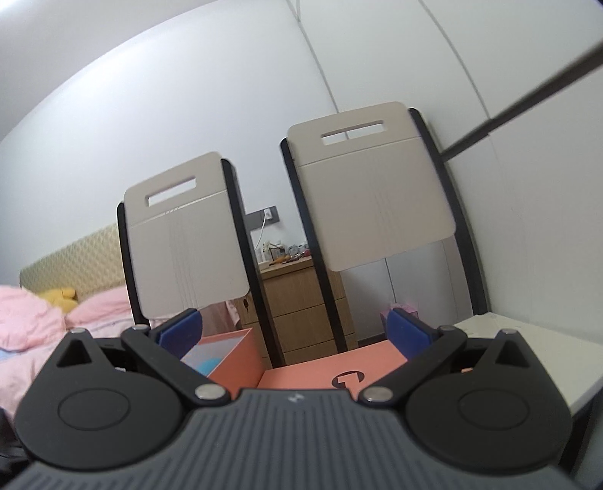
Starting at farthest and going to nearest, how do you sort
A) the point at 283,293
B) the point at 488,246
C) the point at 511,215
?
the point at 283,293 > the point at 488,246 > the point at 511,215

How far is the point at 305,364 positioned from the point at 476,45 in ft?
2.070

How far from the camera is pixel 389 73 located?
2.223 feet

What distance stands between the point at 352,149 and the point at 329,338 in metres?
0.699

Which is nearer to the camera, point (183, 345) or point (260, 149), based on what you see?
point (183, 345)

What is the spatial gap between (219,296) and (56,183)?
1949 millimetres

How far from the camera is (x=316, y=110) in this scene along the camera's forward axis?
4.752 ft

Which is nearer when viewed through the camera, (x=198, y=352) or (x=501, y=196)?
(x=501, y=196)

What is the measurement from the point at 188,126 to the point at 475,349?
1.729 meters

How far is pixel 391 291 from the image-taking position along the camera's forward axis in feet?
4.717

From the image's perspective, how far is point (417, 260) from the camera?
98.3 centimetres

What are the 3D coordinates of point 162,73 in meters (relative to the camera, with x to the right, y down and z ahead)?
(-0.930, -1.159, 1.504)

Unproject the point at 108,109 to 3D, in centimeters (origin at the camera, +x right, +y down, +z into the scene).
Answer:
(-135.5, -96.1, 150.9)

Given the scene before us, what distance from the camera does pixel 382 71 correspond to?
2.365 feet

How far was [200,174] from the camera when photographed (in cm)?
61.3

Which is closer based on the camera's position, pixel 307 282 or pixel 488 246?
pixel 488 246

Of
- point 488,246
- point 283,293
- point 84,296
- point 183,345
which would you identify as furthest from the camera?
point 84,296

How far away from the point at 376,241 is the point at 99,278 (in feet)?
5.045

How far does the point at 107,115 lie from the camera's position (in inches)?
59.28

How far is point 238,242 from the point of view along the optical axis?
1.914 ft

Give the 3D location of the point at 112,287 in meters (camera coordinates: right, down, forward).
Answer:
(-1.051, 0.239, 1.326)

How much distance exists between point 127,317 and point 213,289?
341 millimetres

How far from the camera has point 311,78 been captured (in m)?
1.451
